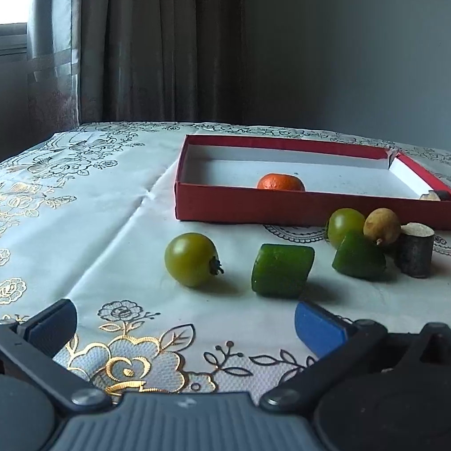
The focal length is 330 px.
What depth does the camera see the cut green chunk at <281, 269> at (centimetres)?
approximately 18.9 cm
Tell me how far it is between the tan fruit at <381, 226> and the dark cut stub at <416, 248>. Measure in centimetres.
approximately 3.6 cm
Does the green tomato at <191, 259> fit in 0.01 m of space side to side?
no
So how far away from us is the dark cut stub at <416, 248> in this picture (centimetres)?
approximately 20.4 cm
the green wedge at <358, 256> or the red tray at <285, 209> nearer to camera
the green wedge
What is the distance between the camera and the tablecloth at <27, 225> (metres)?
approximately 0.279 m
